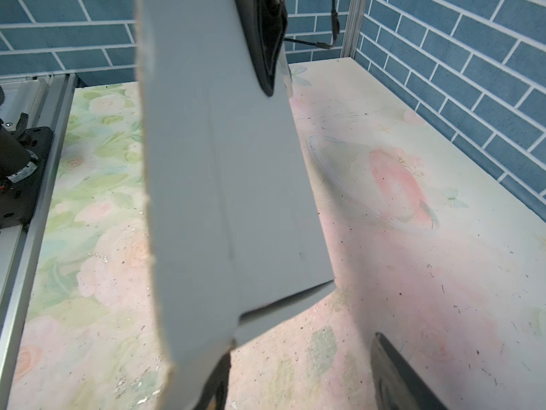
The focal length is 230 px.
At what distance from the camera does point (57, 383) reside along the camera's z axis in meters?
0.234

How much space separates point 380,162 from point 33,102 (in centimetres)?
68.8

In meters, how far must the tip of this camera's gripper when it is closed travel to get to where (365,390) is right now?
0.194

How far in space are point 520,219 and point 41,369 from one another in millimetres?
655

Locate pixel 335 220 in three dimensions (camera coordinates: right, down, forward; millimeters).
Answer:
(98, 23, 344)

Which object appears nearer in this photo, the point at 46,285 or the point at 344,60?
the point at 46,285

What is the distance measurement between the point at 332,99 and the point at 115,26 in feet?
1.638

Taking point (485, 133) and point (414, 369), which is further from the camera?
point (485, 133)

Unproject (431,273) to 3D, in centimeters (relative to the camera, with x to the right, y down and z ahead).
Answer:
(21.7, 8.7, 29.0)

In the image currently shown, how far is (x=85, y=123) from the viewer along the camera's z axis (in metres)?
0.484

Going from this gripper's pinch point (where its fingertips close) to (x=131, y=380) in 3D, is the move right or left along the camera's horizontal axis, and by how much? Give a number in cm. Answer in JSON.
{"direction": "left", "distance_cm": 14.4}

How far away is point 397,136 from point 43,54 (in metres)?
0.769

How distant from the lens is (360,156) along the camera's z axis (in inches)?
17.01

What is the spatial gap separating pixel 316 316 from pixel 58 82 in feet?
2.306

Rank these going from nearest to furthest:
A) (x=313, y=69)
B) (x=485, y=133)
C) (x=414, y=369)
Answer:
1. (x=414, y=369)
2. (x=485, y=133)
3. (x=313, y=69)

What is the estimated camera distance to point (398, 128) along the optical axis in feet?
1.601

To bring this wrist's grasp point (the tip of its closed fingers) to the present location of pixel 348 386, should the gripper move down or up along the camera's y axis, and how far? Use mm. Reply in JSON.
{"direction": "down", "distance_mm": 118}

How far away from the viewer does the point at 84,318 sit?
10.59 inches

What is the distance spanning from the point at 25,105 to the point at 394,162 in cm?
72.0

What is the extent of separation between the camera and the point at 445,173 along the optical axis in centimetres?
40.5

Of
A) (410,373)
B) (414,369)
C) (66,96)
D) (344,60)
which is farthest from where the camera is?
(344,60)

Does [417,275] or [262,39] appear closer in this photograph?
[262,39]

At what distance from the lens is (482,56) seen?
403 millimetres

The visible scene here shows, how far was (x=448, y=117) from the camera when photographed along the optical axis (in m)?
0.491

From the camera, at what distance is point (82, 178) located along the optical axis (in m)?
0.396

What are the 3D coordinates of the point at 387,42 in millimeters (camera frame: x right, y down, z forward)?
(310, -405, 605)

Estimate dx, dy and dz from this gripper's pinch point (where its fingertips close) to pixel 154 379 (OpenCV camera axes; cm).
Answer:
(-12.2, 10.5, 13.9)
